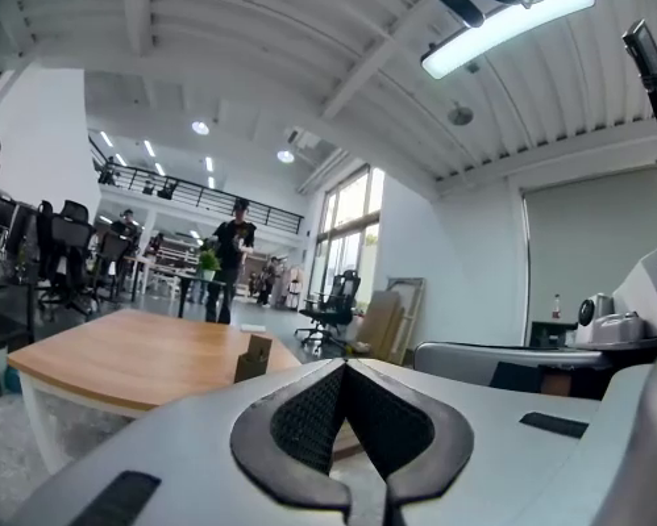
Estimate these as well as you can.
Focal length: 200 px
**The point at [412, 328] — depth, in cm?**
248.2

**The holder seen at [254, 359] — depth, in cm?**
58.5

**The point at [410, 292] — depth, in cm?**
260.8

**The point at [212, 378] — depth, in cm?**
54.3

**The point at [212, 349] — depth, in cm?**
78.6

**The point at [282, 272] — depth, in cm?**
613.6

